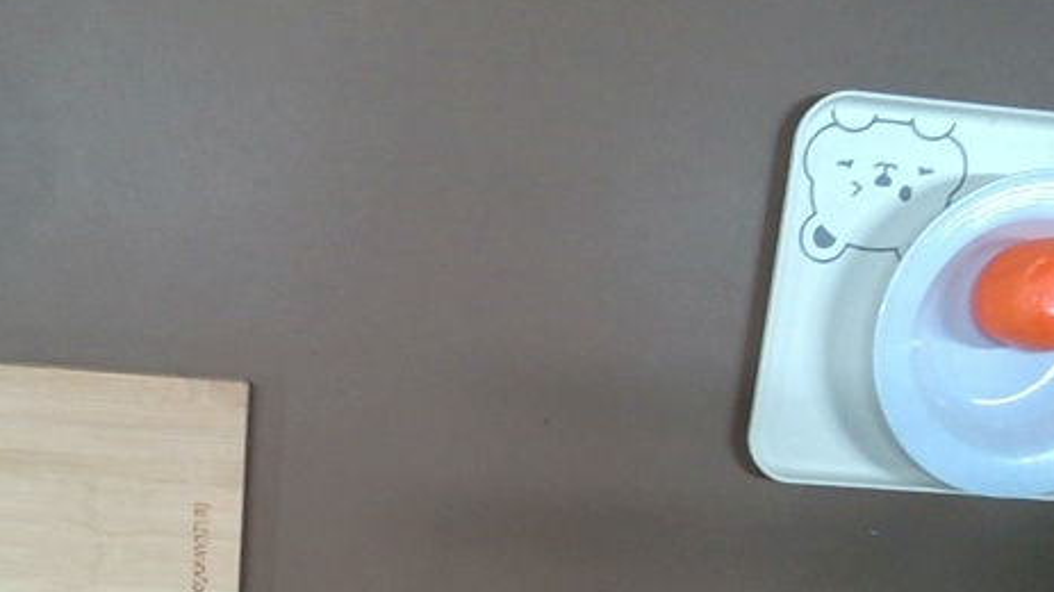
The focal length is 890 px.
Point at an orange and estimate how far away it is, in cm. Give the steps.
Position in the image: (1041, 294)
Edge pixels: (1044, 237), (1044, 351)
Apparent span = 351 − 237 = 114 px
Physical span ≈ 7.4 cm
Depth = focal length × physical span / apparent span = 890 × 7.4 / 114 = 57.8 cm
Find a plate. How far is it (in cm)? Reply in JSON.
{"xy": [945, 399], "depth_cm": 62.4}
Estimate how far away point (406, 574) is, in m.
0.626
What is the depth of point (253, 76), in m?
0.561
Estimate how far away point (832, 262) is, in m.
0.603
